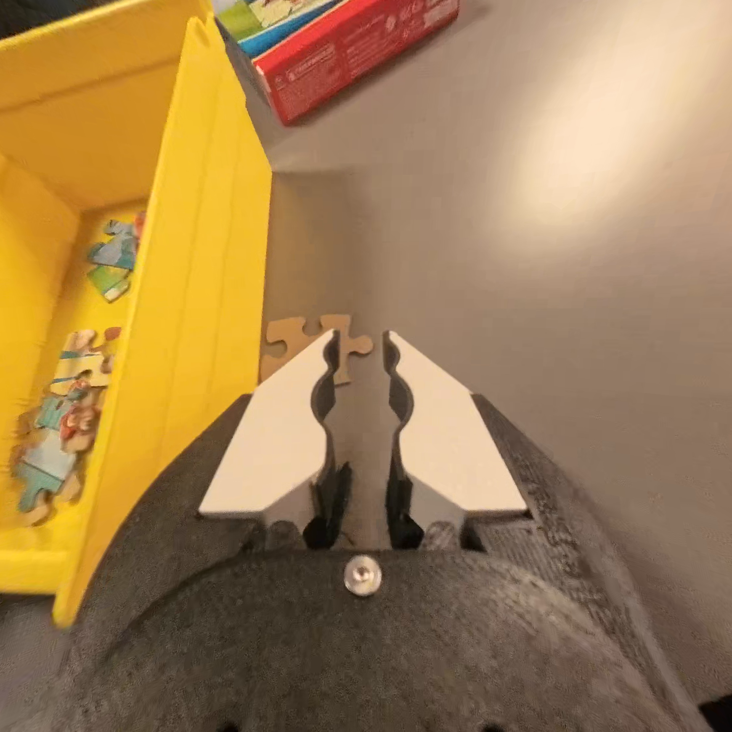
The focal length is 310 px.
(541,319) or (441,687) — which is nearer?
(441,687)

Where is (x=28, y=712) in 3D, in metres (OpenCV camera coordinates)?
(-0.184, 0.189, 0.167)

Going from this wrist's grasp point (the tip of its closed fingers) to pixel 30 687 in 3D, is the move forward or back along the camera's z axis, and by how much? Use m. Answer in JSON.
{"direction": "forward", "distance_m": 0.019}

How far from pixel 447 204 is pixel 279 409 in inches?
7.57

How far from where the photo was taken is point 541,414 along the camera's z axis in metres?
0.161

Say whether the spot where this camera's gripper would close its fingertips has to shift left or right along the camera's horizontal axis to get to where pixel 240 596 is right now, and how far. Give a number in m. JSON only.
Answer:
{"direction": "left", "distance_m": 0.020}

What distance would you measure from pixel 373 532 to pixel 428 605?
124 mm

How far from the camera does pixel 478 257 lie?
7.69 inches

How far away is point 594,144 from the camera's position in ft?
0.665

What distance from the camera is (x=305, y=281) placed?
0.215m

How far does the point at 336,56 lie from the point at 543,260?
0.760ft

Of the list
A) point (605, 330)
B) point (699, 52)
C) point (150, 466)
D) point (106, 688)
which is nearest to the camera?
point (106, 688)

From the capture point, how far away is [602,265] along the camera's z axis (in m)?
0.178

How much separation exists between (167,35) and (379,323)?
0.669 ft

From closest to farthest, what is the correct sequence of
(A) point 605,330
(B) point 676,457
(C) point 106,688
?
(C) point 106,688, (B) point 676,457, (A) point 605,330

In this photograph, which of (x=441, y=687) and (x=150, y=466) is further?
(x=150, y=466)

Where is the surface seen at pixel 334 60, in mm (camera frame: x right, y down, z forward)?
(-25, -244, 245)

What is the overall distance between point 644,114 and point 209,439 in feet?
1.031

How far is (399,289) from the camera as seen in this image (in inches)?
7.85

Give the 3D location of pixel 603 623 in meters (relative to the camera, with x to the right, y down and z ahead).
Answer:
(0.037, 0.040, 0.048)

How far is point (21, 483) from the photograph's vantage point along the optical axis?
0.205 metres

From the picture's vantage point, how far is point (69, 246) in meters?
0.266

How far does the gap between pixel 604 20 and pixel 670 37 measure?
1.92 inches

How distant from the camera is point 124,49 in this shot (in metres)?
0.181

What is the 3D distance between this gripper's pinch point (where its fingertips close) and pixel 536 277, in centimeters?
11.3

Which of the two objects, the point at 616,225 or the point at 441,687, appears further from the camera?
the point at 616,225

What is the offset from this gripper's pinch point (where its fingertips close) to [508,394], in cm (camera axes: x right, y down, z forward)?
(7.7, 3.1, 1.5)
